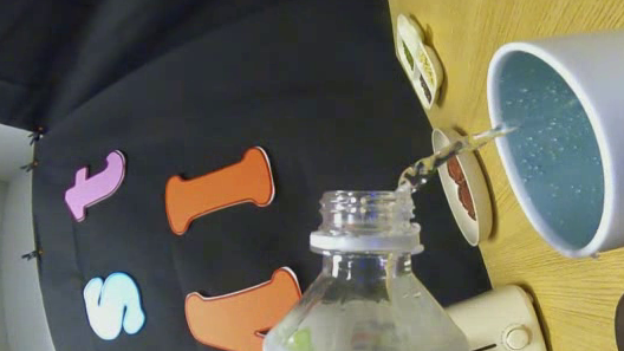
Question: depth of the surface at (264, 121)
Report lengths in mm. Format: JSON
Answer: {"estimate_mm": 924}

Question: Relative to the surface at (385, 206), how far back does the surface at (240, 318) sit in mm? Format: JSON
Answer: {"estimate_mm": 657}

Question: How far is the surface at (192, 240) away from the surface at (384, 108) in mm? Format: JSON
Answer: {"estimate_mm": 551}

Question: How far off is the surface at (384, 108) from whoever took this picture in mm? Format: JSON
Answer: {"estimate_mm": 841}

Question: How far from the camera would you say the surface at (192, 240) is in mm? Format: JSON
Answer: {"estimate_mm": 869}

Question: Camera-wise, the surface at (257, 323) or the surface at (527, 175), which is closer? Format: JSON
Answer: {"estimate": "surface at (527, 175)"}

